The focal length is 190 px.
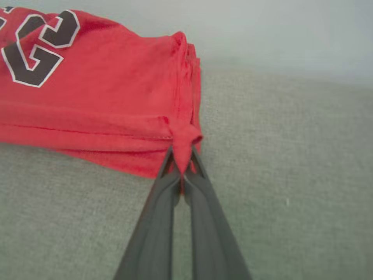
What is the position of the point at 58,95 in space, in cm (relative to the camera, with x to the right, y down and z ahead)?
(-12.2, -4.3, 17.3)

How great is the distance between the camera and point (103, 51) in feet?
0.651

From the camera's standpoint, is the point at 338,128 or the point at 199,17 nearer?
the point at 338,128

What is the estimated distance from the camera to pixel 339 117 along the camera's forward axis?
0.631ft

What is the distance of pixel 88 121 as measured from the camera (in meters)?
0.152

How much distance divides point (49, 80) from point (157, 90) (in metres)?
0.114

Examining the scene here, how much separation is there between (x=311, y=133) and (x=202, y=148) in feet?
0.341

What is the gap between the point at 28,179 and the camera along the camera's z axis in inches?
5.16

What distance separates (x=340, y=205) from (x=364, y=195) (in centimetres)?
2.5

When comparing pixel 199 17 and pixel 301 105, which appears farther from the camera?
pixel 199 17

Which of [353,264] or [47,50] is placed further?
[47,50]

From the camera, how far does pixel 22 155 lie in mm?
141

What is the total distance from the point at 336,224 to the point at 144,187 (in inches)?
5.31

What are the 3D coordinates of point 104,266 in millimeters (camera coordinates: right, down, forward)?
(-47, 73, 106)

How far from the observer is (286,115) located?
186 mm

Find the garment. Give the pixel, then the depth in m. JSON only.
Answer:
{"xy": [87, 89], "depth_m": 0.175}

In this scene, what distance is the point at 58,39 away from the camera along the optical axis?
202mm

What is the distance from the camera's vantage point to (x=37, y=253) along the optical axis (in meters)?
0.107
